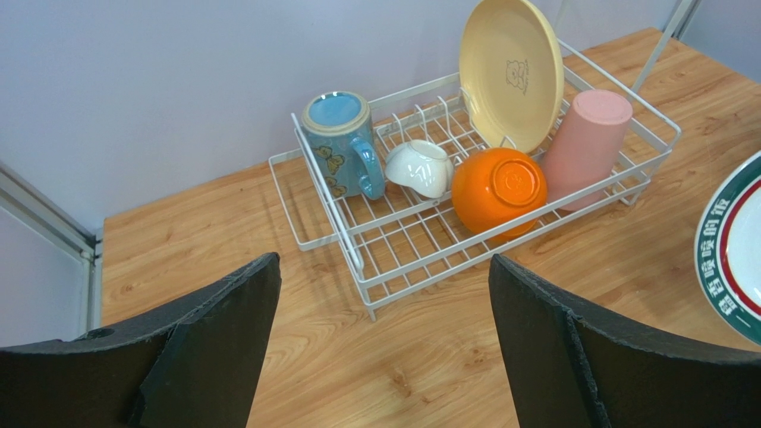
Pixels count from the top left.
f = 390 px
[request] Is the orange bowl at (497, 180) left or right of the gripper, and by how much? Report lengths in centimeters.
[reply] right 12.4 centimeters
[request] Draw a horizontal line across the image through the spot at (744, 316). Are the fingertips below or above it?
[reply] above
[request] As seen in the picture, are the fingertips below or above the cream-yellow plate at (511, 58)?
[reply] below
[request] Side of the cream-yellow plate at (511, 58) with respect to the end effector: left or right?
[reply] right
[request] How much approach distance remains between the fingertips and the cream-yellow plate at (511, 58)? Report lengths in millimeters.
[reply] ~395 millimeters
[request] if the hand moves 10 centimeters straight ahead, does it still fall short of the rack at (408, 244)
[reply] yes
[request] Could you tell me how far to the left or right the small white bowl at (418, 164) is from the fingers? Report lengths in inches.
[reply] right 1.5 inches
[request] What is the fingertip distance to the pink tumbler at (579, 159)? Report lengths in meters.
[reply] ~0.370 meters
